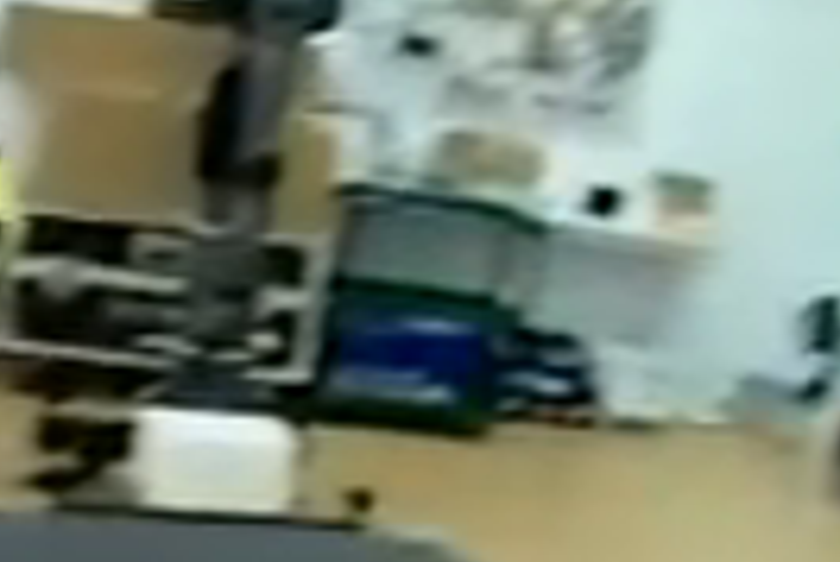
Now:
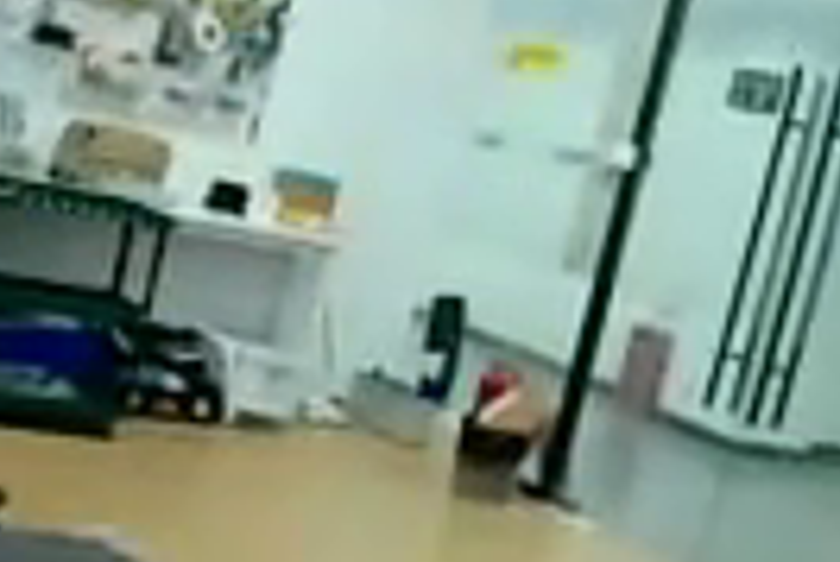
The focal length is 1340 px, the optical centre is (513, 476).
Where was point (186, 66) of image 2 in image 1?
[555, 72]
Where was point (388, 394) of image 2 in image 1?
[769, 397]
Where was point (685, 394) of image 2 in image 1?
out of view
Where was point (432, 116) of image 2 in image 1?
[805, 117]
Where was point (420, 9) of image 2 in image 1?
[786, 9]
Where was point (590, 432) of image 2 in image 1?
out of view
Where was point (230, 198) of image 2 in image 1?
[605, 202]
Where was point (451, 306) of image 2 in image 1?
[831, 307]
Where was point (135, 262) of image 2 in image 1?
[513, 267]
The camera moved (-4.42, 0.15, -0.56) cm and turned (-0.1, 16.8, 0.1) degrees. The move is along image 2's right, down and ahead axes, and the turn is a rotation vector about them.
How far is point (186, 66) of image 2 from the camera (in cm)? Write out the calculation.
Match in image 1: (555, 72)
Lens distortion: too large to triangulate
Estimated depth ≈ 439.2 cm
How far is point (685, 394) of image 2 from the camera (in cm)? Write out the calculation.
Match in image 1: out of view, so can't triangulate
Estimated depth ≈ 410.7 cm
